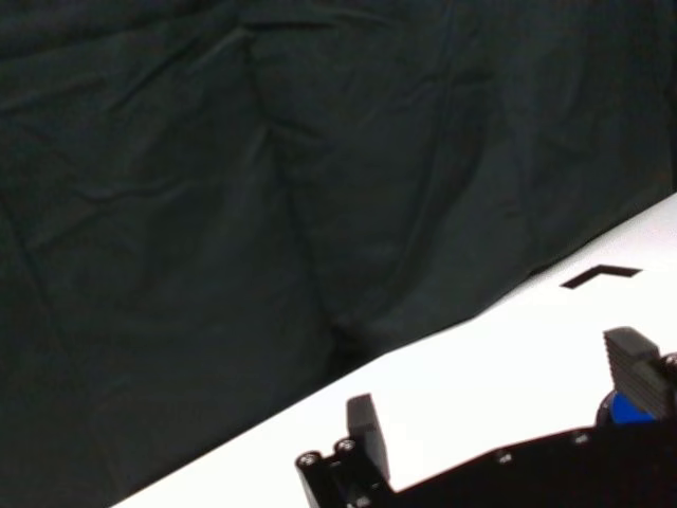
What's the straight distance from the spot at pixel (588, 302) over to the spot at pixel (235, 329) in centimetres? Roughly is fine.
25
Is the spot at pixel (11, 417) in excess of 20 cm from the lens? Write 1 for yes and 0 for no.
1
The spot at pixel (478, 49) further away than the spot at pixel (167, 274)? Write 1 for yes and 0 for no.
1
Please give distance of the spot at pixel (11, 417) from the spot at pixel (577, 17). Measure in centimetres. Roughly is fine.
48
Checking: how far is the spot at pixel (577, 17) from my camera right now in centimetres? Roughly is fine.
50
